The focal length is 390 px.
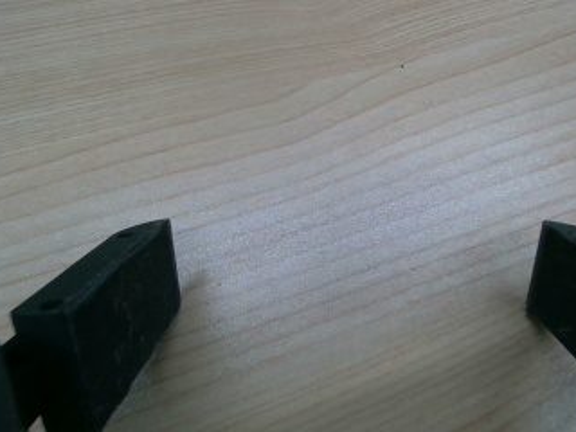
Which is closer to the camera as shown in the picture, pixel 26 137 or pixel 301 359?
pixel 301 359

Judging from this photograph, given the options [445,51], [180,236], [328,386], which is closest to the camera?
[328,386]

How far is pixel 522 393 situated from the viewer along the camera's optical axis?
0.09m

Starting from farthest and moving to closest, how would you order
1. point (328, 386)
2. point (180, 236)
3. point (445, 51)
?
point (445, 51)
point (180, 236)
point (328, 386)

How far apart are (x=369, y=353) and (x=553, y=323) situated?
0.132 ft

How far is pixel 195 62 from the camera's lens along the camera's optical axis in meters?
0.14

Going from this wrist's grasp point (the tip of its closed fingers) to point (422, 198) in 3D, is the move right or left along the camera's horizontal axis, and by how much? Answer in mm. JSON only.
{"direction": "right", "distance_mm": 21}

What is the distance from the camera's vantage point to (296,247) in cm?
10.5

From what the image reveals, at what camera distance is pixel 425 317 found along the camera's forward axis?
0.09 metres

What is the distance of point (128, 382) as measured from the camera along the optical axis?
7.2 cm

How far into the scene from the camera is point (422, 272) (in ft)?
0.33

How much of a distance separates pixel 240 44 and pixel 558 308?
0.13m

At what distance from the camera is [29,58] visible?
14.5cm

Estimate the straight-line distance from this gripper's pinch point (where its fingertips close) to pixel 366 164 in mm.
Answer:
24

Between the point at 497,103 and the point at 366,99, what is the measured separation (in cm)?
4.3

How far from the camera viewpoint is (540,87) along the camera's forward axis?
0.13 meters

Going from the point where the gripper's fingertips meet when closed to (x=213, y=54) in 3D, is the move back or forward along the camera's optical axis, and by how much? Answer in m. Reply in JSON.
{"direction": "forward", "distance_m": 0.028}

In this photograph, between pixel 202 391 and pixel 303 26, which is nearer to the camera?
pixel 202 391

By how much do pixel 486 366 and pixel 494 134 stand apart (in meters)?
0.07

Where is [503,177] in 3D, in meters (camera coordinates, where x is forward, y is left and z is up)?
(0.111, -0.064, 0.011)

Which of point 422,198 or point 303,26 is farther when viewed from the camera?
point 303,26

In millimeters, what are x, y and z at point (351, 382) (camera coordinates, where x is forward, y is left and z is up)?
(89, -15, -38)

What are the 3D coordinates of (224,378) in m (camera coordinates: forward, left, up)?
(0.091, 0.015, -0.038)

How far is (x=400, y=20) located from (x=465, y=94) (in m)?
0.04

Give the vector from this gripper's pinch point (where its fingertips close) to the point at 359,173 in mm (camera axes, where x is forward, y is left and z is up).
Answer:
(2, -3, 20)

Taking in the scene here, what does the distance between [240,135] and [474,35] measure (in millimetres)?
95

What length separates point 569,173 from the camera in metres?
0.11
